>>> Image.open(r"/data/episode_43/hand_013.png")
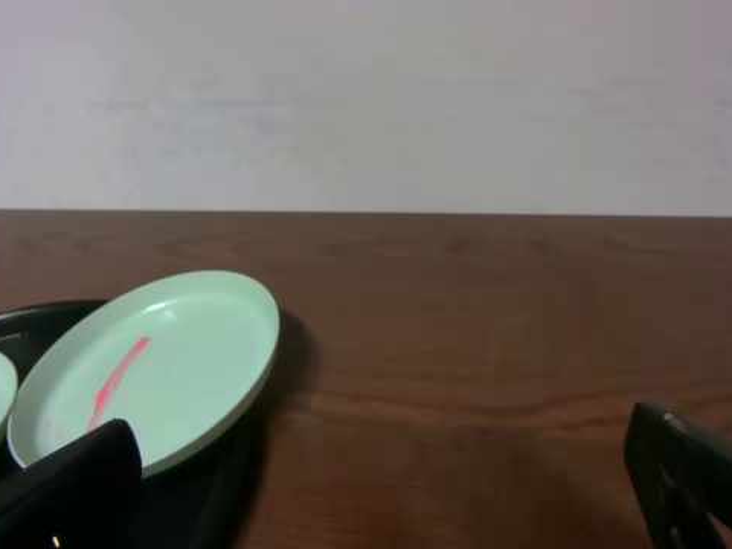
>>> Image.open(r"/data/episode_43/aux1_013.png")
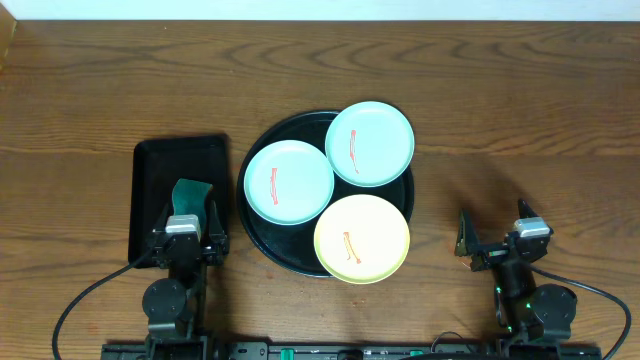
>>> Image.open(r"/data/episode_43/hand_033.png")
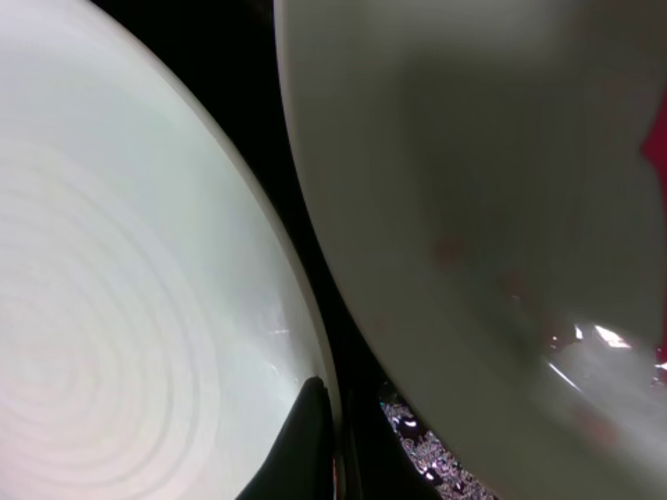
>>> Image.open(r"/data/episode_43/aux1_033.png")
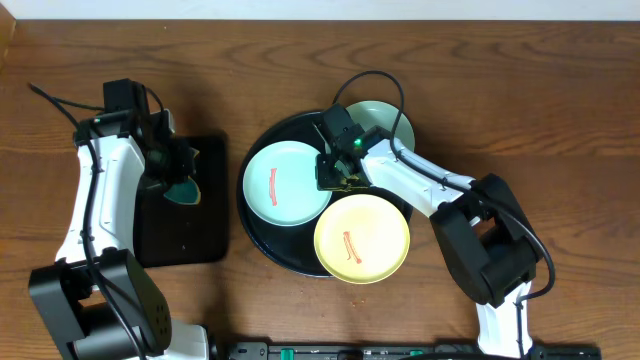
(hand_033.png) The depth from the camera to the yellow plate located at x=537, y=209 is 3.2 inches.
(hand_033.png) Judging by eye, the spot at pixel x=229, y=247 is 3.9 inches from the camera.
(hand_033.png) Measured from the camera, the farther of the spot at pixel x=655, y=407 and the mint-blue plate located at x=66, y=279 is the mint-blue plate located at x=66, y=279.
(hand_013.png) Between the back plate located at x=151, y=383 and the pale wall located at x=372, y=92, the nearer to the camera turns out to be the back plate.
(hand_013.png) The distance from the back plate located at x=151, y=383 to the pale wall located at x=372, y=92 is 15.1 inches.
